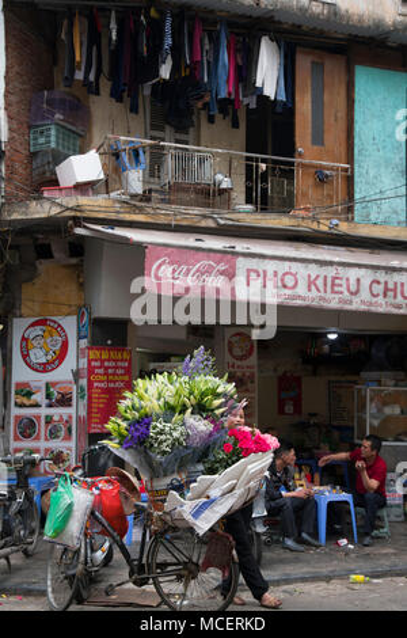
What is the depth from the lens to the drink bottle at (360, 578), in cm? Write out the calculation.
Edge pixels: (349, 578), (369, 579)
True size across the line of sight ≈ 20.6 cm
Apparent size = √((369 - 349)² + (579 - 578)²) = 20 px
Focal length ≈ 760 px
Depth = focal length × true size / apparent size = 760 × 20.6 / 20 = 782.8 cm
